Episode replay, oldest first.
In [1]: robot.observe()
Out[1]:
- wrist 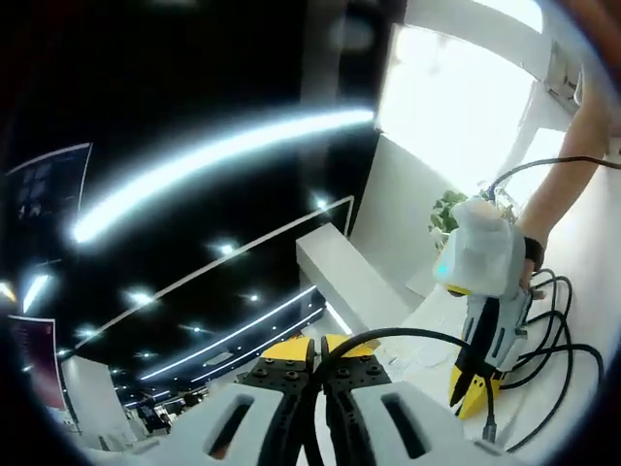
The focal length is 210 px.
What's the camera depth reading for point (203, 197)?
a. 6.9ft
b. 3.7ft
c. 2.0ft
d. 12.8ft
a.

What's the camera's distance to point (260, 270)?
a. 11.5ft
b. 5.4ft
a.

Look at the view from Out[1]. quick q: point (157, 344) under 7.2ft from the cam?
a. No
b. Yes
a.

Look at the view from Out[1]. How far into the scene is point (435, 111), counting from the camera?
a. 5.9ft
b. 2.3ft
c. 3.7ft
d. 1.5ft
a.

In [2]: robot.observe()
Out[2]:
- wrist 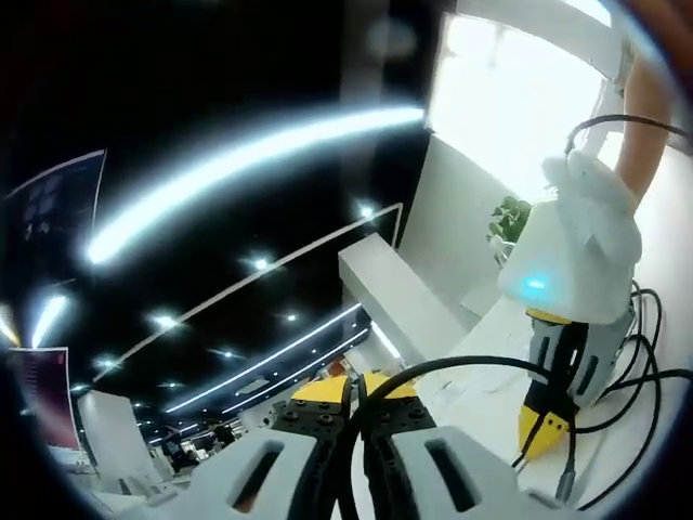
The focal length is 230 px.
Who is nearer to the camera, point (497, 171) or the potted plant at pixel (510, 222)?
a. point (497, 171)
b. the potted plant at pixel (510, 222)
b.

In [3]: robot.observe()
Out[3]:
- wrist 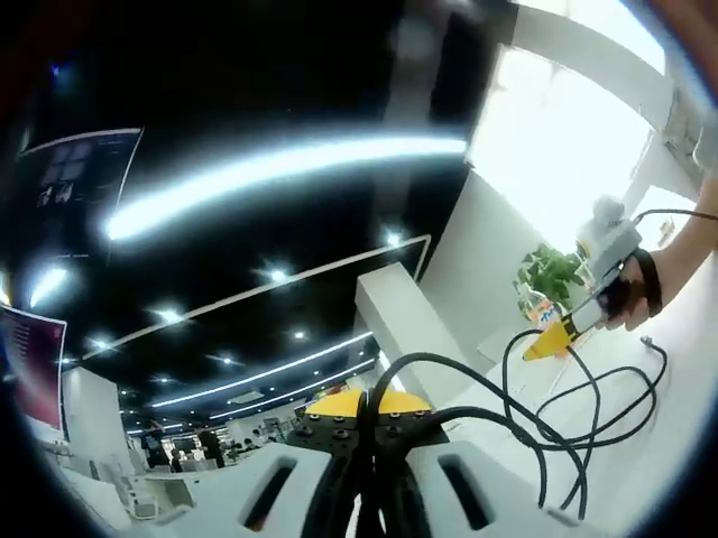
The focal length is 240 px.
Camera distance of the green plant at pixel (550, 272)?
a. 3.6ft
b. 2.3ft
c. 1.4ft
b.

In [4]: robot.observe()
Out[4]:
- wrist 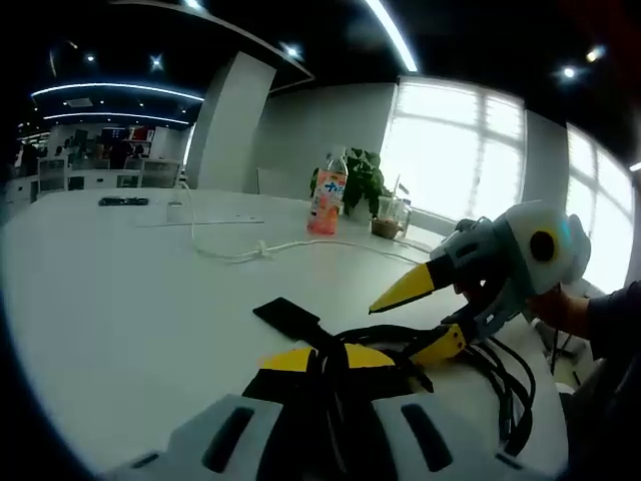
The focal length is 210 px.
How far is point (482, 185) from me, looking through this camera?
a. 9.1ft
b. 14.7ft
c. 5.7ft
c.

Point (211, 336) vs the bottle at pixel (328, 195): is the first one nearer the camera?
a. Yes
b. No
a.

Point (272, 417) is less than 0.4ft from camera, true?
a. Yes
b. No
a.

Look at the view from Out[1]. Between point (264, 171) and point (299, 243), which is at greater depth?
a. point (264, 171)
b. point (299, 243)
b.

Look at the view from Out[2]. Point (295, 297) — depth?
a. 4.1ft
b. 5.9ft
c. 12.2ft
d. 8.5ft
c.

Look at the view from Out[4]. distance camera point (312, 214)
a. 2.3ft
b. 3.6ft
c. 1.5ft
c.

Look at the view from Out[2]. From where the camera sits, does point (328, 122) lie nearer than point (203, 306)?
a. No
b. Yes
b.

